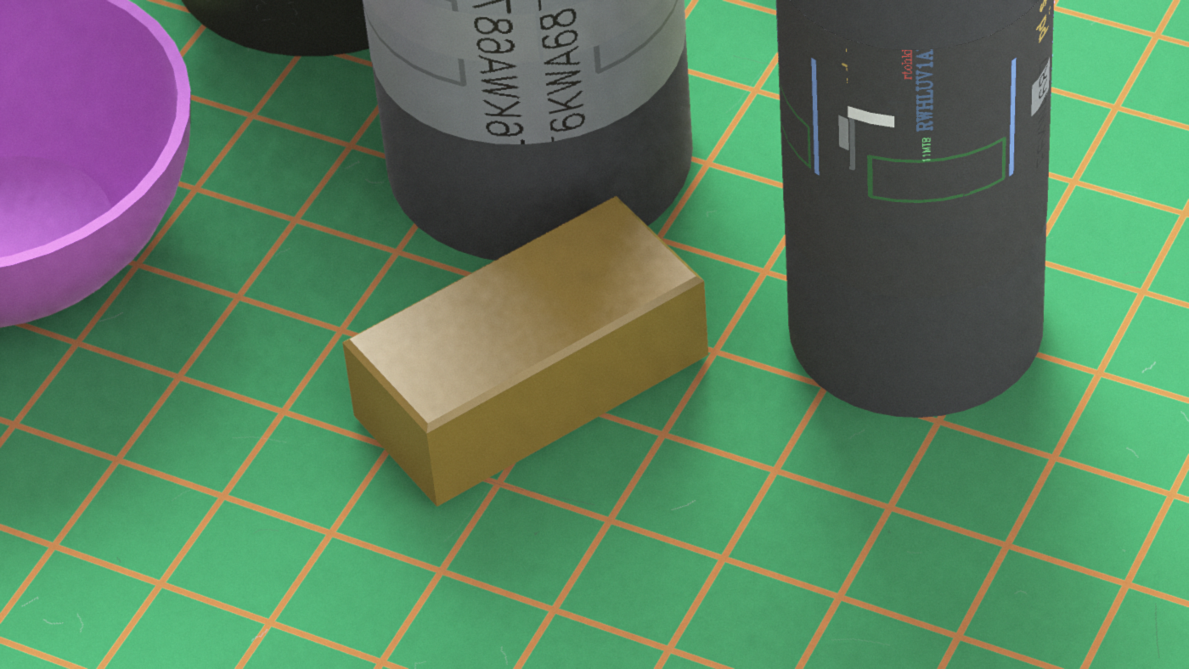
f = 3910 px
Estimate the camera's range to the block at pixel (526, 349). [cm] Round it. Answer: 89 cm
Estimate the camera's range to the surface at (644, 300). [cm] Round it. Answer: 89 cm
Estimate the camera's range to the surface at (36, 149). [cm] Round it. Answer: 97 cm
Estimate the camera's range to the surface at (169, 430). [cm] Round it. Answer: 91 cm
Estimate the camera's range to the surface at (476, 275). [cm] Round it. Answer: 90 cm
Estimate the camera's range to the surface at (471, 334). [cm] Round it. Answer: 89 cm
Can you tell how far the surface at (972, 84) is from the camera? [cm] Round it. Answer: 83 cm
